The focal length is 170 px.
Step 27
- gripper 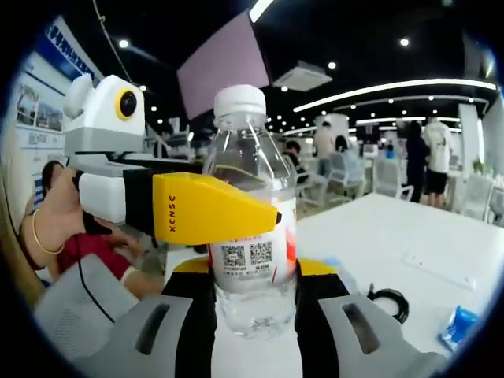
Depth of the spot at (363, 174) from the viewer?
approximately 2.61 m

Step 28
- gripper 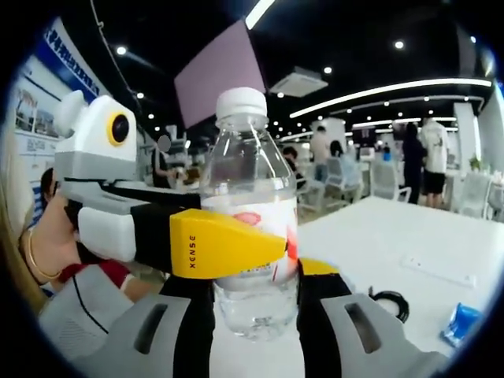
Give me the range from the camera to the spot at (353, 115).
approximately 4.59 m

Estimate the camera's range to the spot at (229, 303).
approximately 0.08 m

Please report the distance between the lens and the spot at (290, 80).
approximately 2.58 m

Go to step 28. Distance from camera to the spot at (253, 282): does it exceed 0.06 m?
yes

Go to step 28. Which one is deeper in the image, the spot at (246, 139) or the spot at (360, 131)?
the spot at (360, 131)

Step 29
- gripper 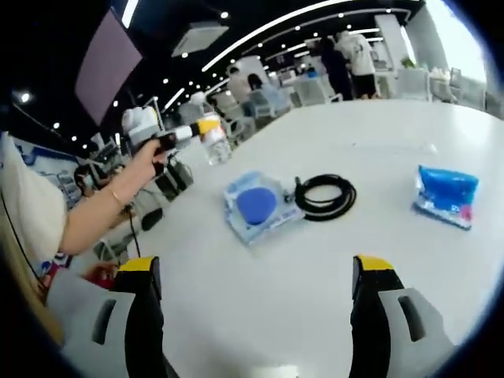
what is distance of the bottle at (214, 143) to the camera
approximately 0.35 m

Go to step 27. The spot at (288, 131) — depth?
approximately 5.07 m

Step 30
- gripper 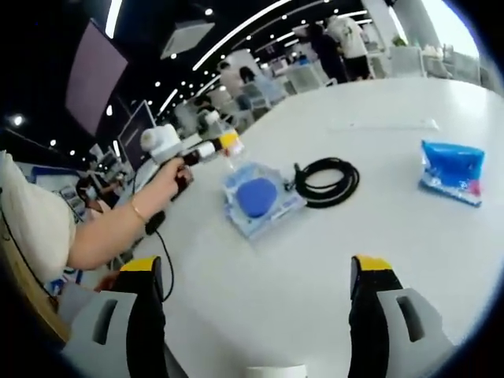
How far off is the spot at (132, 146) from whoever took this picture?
approximately 0.62 m

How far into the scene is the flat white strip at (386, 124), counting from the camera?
approximately 0.28 m

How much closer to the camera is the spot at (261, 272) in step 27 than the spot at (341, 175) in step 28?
2.41 m

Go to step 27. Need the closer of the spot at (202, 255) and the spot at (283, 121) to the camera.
the spot at (202, 255)

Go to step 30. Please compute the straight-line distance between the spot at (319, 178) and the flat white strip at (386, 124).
approximately 0.23 m

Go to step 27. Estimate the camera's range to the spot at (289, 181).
approximately 0.09 m

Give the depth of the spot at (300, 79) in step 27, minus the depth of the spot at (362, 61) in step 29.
1.29 m

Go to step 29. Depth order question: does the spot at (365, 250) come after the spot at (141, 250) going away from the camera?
no

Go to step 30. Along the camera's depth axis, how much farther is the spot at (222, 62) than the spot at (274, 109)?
approximately 1.91 m

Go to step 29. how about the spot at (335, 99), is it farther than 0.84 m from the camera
yes

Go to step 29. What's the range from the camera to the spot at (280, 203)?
approximately 0.31 m

